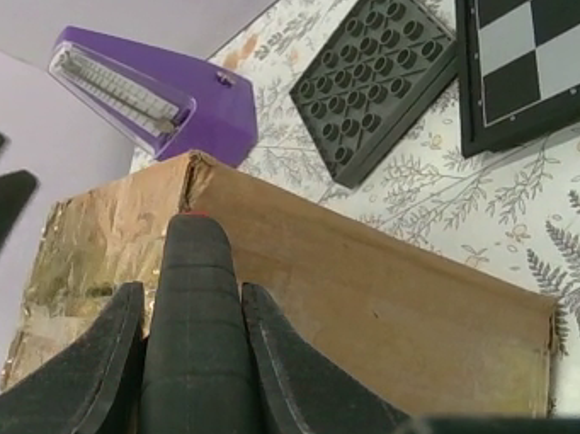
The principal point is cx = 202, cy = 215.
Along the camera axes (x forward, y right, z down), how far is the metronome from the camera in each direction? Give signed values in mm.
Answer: (648, -24, -107)
